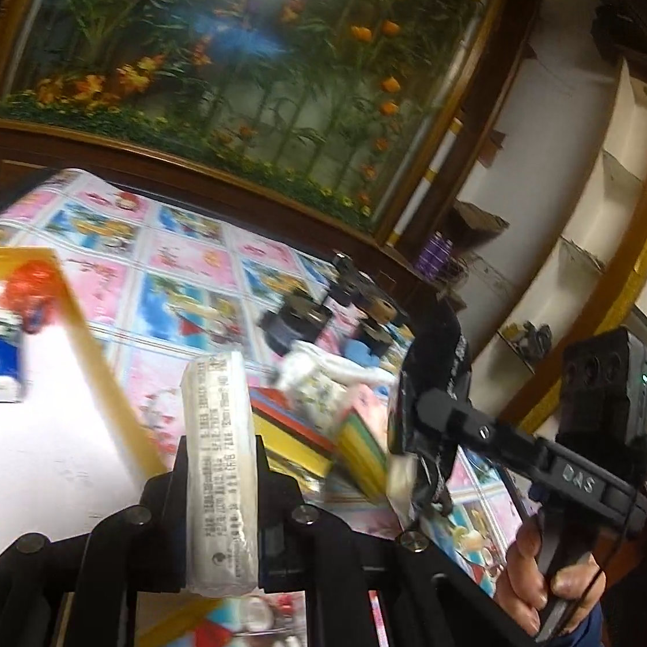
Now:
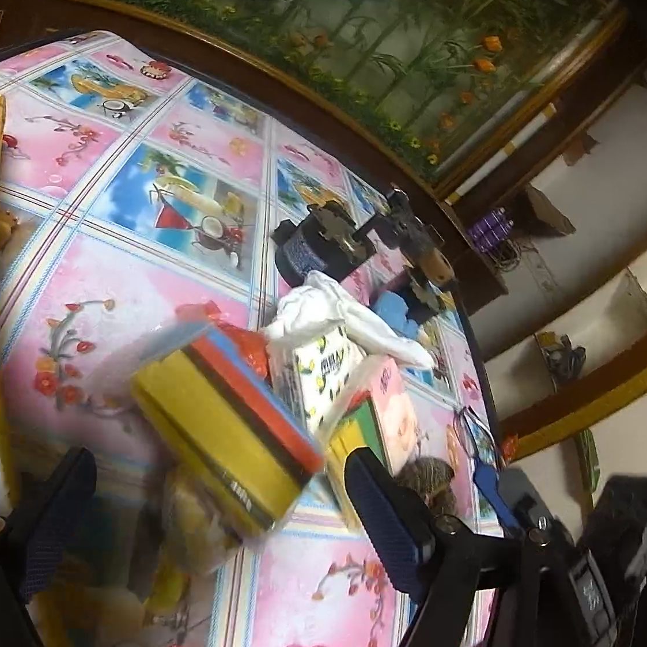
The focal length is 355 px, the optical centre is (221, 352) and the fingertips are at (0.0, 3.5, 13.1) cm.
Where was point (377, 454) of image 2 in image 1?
[371, 444]
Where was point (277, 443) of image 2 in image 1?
[310, 442]
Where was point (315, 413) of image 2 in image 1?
[324, 425]
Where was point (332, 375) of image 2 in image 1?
[327, 401]
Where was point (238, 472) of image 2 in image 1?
[297, 460]
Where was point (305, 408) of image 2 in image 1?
[316, 424]
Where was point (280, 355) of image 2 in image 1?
[291, 396]
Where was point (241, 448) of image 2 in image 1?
[291, 446]
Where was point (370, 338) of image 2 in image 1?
[345, 374]
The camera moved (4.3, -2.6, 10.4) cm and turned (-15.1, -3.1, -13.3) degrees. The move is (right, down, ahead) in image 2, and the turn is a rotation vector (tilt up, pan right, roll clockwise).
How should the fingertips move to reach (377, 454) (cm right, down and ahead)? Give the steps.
Match in image 1: (371, 444)
Lens distortion: too large to triangulate
Depth by eye ≈ 19.9 cm
Right of the camera ≈ 9.7 cm
Down from the camera ≈ 6.3 cm
Offset = (right, down, depth) - fingertips = (9.7, 6.3, 19.9) - (0.0, 3.5, 13.1) = (9.7, 2.8, 6.8) cm
If I closed now, would that point be between the fingertips? no
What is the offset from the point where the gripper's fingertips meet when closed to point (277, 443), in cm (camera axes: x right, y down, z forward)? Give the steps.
Match in image 1: (310, 442)
Lens distortion: small
Without the rotation = (310, 442) rotated by (15.1, 3.1, 13.3) degrees = (315, 368)
Parallax in y = 368 - 443 = -75 px
Pixels from centre = 368 - 352 = 16 px
Depth = (focal length * move down - pixels from centre * move ahead) / parallax = (355 * (-2.6) - 16 * 10.4) / (-75) = (-923 - 166.4) / (-75) = -1089.4 / (-75) = 14.5 cm
Right of the camera = (x - centre x) * depth / focal length = (277 - 221) * 14.5 / 355 = 2.3 cm
Down from the camera = (y - centre y) * depth / focal length = (443 - 352) * 14.5 / 355 = 3.7 cm
Offset = (right, down, depth) - fingertips = (2.3, 3.7, 14.5) - (0.0, 3.5, 13.1) = (2.3, 0.2, 1.4) cm
If I closed now, would that point be between the fingertips? maybe
